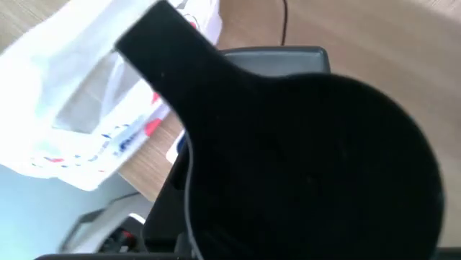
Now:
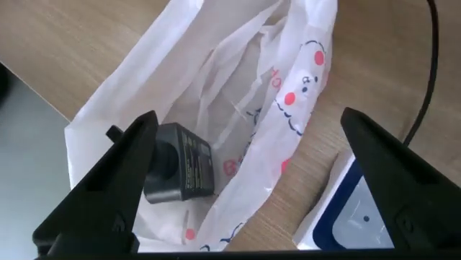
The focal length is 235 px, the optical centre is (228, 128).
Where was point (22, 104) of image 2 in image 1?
out of view
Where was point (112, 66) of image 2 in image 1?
hidden
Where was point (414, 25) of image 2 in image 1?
[283, 19]
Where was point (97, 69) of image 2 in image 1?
hidden
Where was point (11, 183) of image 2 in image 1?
out of view
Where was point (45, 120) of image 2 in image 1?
out of view
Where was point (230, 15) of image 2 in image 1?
out of view
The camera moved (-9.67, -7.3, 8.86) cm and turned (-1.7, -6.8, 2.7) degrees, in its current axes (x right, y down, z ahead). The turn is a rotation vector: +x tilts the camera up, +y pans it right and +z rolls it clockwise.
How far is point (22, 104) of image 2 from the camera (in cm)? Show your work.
In image 1: out of view, so can't triangulate
Depth by eye ≈ 130.0 cm
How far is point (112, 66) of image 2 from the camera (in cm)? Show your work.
In image 1: hidden, so can't triangulate
Depth by eye ≈ 35.2 cm
